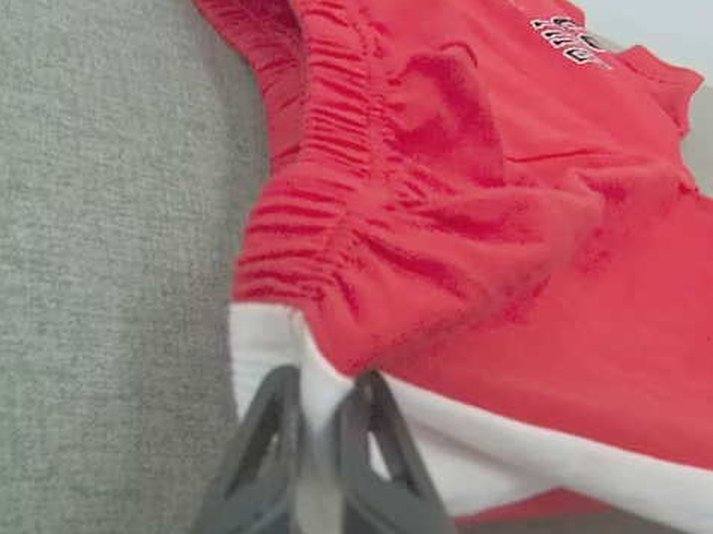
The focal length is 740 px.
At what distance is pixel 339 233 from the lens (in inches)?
5.32

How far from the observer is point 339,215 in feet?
0.45

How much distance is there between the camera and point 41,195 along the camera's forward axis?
5.66 inches

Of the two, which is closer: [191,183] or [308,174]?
[308,174]

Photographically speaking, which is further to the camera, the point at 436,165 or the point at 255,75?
the point at 255,75

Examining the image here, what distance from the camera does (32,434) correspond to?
0.12 metres

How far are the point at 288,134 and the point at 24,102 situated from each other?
0.197 feet

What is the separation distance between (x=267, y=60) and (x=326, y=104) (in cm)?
4.9

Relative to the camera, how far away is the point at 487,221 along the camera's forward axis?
0.483 ft

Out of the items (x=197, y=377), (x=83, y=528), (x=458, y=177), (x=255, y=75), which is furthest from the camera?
(x=255, y=75)

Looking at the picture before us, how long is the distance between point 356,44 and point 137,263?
0.07 metres

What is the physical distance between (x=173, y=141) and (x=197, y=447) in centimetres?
7.8

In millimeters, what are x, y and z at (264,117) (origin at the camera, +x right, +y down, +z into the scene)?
(-25, -39, 195)

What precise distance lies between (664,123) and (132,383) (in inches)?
10.08

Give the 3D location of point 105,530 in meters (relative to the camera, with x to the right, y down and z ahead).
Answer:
(-0.040, 0.042, 0.112)

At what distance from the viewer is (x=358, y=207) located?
0.14 m

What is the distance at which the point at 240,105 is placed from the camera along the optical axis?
194 mm

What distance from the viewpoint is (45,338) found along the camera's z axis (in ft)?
0.41

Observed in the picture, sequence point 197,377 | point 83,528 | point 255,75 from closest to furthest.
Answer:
1. point 83,528
2. point 197,377
3. point 255,75

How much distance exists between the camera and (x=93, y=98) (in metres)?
0.17

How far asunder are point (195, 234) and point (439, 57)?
68 millimetres

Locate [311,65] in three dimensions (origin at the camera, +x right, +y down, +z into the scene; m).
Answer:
(-0.010, -0.044, 0.164)
